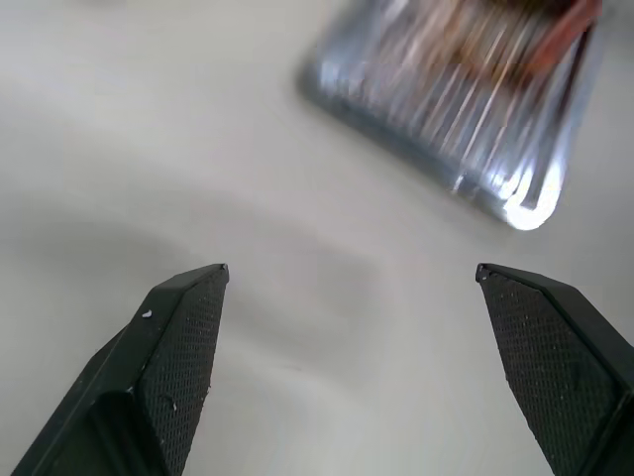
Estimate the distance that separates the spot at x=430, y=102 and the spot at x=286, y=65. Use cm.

7.7

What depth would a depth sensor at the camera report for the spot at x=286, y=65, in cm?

19.0

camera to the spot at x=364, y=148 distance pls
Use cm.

18.4

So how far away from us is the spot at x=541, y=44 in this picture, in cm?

23.8

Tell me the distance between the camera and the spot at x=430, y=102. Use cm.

20.5

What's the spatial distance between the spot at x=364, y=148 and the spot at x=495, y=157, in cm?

7.3

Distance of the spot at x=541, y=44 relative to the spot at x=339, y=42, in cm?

13.3

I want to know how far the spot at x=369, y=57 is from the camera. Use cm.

20.5

